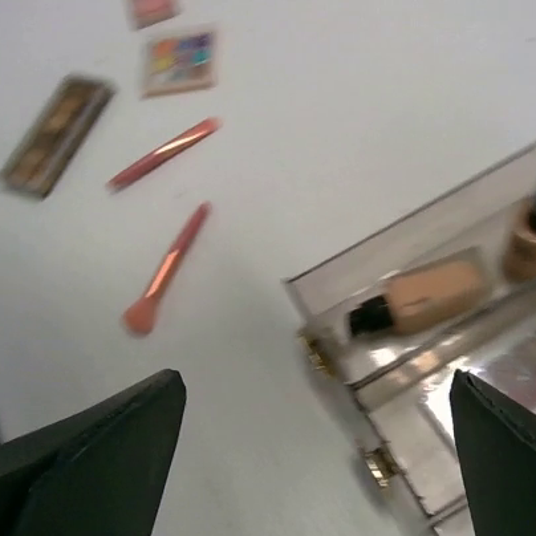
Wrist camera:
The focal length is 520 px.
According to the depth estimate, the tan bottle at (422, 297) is 334 mm from the camera.
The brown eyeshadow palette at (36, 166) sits 464 mm from the camera.
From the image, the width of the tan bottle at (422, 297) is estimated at 39 mm.
